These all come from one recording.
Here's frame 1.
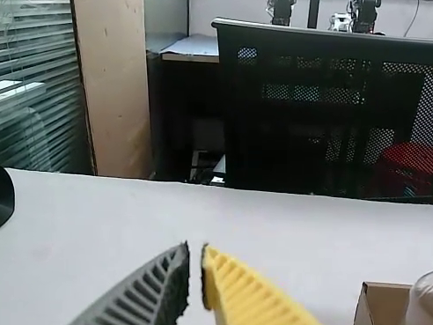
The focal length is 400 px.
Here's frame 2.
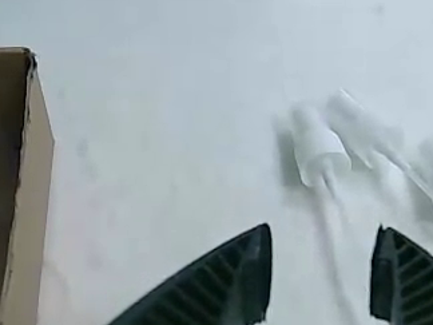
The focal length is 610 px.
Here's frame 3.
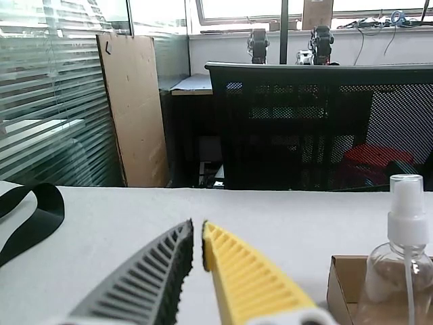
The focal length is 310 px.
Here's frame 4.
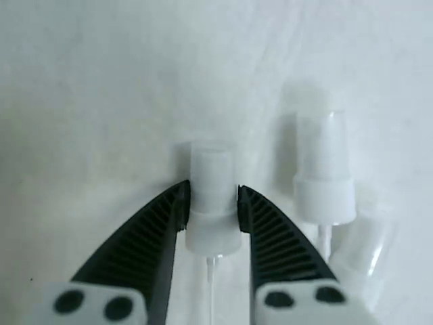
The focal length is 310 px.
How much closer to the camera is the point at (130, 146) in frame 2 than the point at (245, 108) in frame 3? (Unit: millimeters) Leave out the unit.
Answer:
394
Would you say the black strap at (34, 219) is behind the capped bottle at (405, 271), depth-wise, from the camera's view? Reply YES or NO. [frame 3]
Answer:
YES
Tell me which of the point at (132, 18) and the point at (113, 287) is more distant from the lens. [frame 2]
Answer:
point at (132, 18)
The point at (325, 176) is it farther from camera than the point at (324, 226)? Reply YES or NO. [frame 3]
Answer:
YES
